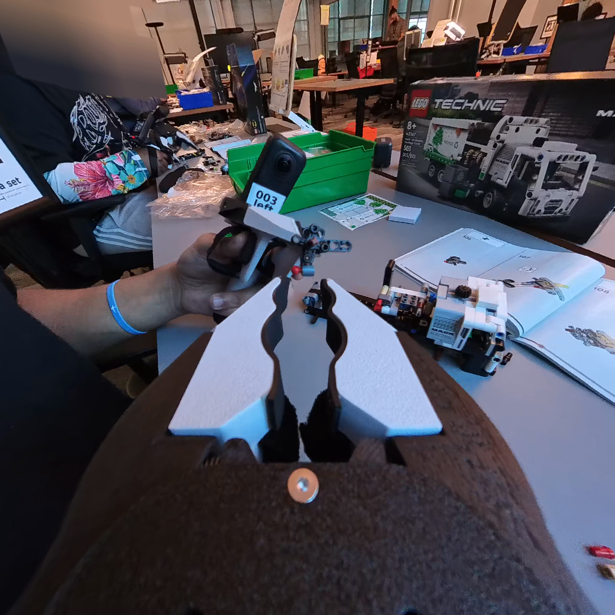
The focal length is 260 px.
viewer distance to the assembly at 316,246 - 157 mm
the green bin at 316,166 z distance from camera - 518 mm
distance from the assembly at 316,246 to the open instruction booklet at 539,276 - 318 mm
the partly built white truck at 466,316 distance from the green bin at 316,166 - 430 mm
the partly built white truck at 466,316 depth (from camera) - 225 mm
